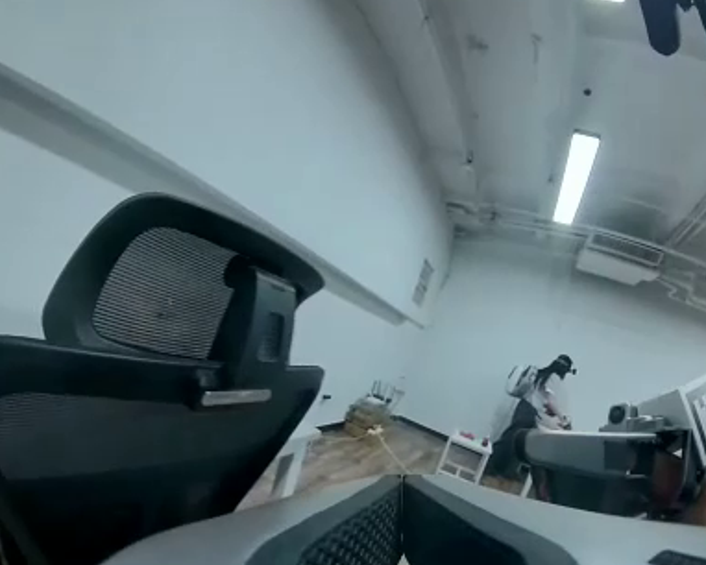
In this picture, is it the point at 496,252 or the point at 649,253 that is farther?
the point at 496,252

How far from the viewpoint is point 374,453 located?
2.255m

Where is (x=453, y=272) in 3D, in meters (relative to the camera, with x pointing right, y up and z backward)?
(1.456, 0.179, -3.934)

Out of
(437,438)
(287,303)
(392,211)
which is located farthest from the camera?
(437,438)

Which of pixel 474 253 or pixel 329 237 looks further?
pixel 474 253

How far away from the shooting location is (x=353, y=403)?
278.8 cm

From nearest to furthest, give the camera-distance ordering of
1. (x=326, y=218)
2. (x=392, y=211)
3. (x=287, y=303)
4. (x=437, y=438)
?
(x=287, y=303)
(x=326, y=218)
(x=392, y=211)
(x=437, y=438)

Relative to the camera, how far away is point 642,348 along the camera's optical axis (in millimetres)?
2351

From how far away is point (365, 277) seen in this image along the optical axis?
7.696ft

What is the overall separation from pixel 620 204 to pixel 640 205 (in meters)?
0.226

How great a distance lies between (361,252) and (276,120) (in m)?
1.125

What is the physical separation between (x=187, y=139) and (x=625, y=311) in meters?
4.508

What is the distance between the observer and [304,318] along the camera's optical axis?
6.532 feet

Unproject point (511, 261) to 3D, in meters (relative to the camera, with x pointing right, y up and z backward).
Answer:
(2.191, 0.367, -3.581)

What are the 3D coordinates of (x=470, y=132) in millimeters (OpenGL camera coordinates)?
(1024, 1430, -2365)

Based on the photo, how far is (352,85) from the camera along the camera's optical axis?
5.647 ft

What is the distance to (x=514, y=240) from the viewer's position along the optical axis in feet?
11.993

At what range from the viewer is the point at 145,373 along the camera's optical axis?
0.693 feet

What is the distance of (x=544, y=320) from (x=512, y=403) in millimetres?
1180

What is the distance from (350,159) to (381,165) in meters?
0.389

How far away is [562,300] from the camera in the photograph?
3070 millimetres

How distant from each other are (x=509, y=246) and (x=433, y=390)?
2335 millimetres

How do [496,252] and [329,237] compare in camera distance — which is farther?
[496,252]
